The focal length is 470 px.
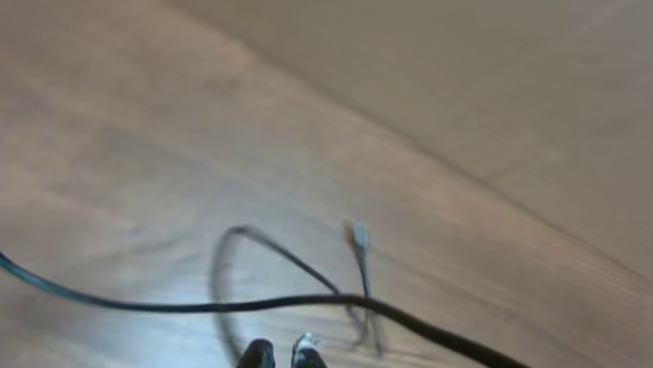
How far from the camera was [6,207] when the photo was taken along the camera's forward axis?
0.401 m

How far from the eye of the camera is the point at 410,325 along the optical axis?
56.2 cm

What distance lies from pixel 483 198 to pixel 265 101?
0.337 meters

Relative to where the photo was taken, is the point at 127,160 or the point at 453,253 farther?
the point at 453,253

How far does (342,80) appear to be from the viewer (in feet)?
1.916

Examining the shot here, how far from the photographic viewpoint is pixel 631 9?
0.416 metres

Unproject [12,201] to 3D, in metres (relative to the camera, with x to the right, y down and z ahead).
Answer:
(-0.284, 0.016, 0.404)

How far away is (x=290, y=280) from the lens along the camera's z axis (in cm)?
50.7

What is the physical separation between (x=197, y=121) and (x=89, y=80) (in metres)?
0.115

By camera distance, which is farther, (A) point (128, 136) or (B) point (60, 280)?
(A) point (128, 136)

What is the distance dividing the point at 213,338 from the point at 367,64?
0.341m

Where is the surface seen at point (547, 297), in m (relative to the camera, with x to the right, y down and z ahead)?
(0.309, 0.160, 0.681)

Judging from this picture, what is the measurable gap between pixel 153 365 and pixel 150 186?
17.2cm

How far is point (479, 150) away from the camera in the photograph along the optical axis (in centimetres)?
62.9

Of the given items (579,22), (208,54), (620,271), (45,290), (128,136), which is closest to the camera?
(45,290)

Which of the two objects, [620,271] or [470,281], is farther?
[620,271]

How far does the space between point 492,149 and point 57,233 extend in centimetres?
50.8

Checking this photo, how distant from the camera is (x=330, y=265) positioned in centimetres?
53.5

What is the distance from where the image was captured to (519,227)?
0.695m

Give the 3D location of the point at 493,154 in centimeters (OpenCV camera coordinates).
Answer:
(21.4, -3.7, 62.7)

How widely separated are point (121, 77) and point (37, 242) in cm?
18.9

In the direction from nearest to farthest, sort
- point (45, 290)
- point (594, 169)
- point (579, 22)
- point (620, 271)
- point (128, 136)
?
point (45, 290), point (579, 22), point (128, 136), point (594, 169), point (620, 271)

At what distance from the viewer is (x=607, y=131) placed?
0.541m
